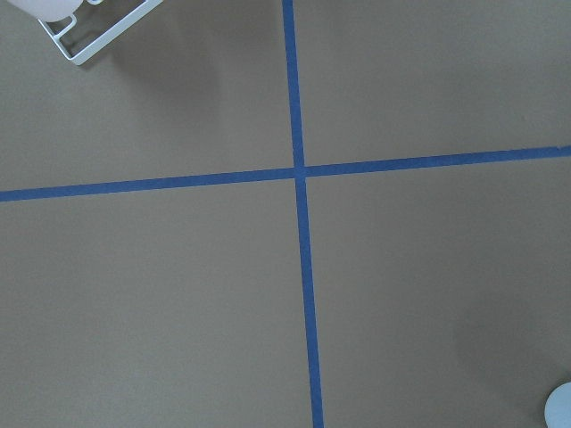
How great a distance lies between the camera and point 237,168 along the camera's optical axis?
1.273 feet

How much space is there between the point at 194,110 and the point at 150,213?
10.6 cm

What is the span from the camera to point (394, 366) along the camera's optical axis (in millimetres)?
379

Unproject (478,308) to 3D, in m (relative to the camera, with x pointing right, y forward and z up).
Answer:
(0.174, 0.375, -0.084)

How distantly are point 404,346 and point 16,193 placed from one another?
39.5cm

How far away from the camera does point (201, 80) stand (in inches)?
15.36

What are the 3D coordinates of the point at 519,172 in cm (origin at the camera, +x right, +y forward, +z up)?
(21.1, 37.4, 4.0)

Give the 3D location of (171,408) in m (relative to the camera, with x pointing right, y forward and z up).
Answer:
(-0.108, 0.391, -0.182)

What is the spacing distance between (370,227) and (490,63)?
184 millimetres

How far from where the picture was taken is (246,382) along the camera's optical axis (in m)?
0.387

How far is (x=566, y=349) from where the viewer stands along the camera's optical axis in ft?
1.215

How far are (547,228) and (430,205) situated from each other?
0.106 metres

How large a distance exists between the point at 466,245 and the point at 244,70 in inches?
10.21

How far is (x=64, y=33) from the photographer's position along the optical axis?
391 mm

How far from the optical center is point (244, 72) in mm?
388

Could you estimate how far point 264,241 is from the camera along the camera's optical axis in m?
0.386

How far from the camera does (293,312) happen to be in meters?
0.385

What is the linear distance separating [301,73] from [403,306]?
23.4cm
